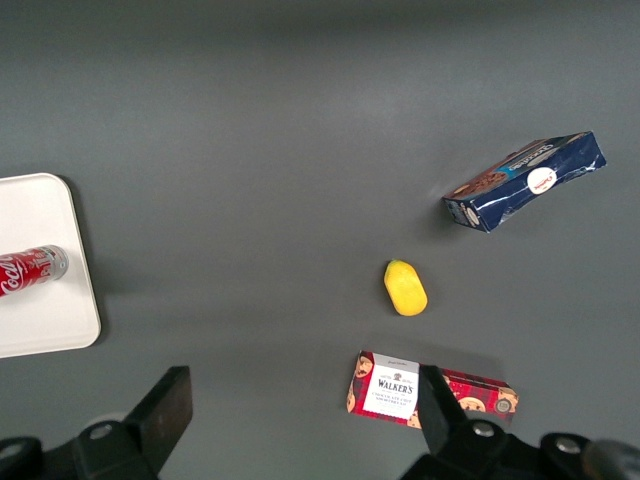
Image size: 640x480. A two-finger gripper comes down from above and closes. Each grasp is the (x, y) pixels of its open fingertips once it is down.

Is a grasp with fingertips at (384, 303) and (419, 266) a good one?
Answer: Yes

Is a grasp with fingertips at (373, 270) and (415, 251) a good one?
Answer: No

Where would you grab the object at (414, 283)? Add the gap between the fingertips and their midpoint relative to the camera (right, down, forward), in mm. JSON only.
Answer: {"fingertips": [[381, 294], [423, 276]], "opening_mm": 66, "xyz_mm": [113, 66, 560]}

